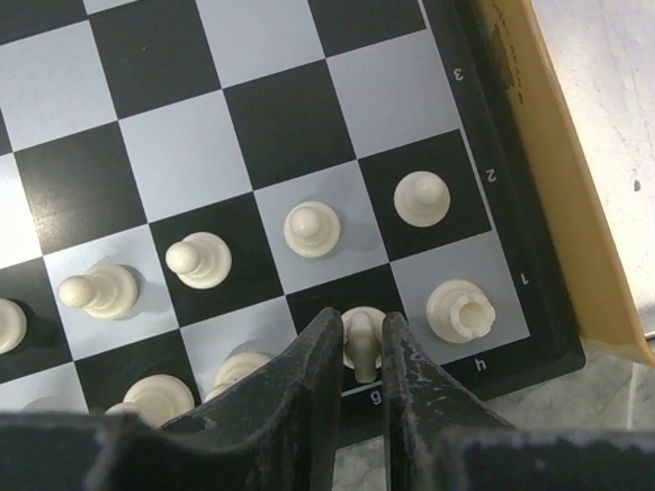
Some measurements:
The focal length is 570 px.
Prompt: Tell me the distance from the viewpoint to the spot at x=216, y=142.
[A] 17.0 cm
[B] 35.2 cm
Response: A

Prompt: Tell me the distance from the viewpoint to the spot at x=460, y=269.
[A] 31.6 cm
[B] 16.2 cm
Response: B

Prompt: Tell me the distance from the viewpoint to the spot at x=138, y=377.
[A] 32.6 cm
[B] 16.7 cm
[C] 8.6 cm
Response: B

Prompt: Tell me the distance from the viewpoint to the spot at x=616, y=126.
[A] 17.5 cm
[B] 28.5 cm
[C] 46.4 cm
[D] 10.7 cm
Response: A

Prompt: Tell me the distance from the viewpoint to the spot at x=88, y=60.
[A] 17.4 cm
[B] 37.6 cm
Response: A

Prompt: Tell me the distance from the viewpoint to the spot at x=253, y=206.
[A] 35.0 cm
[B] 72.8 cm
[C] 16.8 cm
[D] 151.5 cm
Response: C

